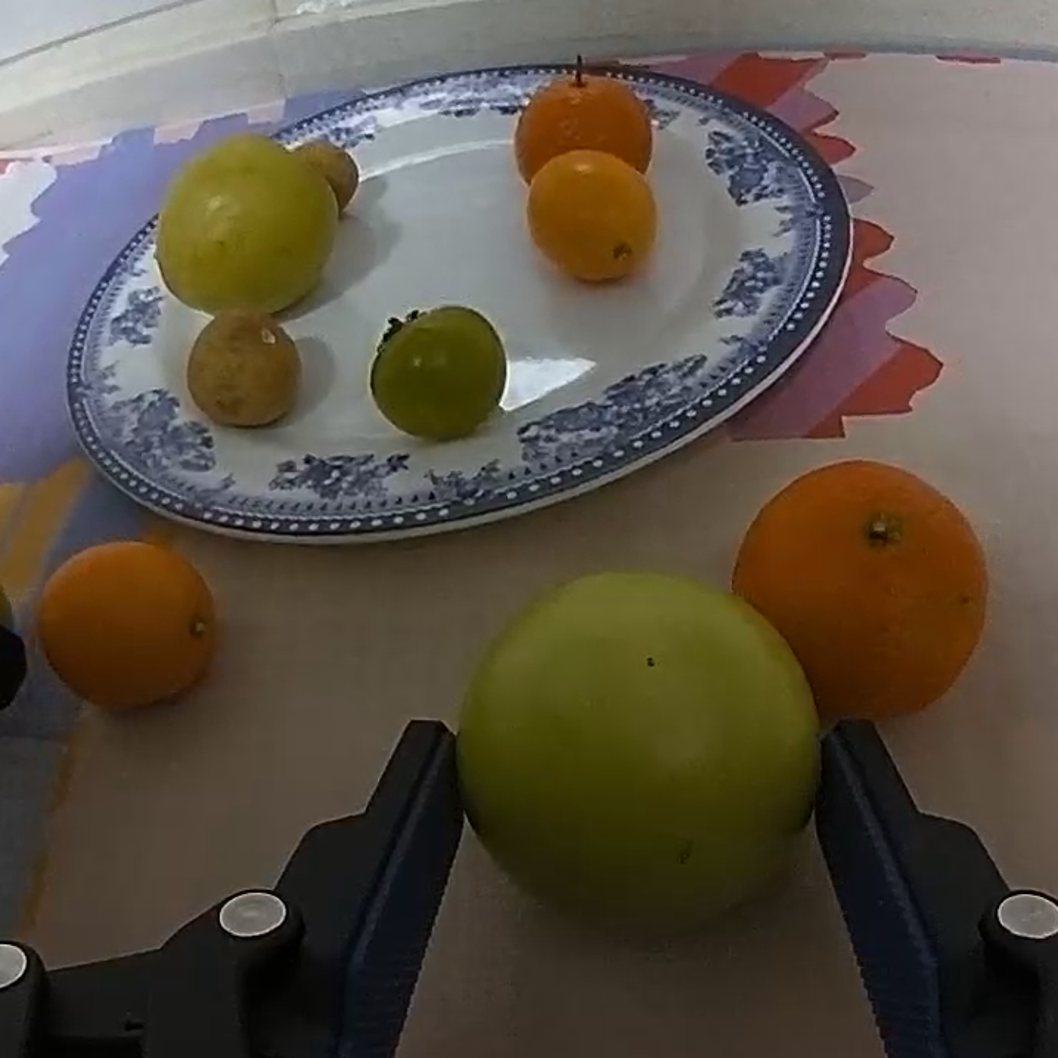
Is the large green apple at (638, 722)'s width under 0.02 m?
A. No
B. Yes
A
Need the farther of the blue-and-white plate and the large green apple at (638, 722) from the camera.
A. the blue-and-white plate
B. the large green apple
A
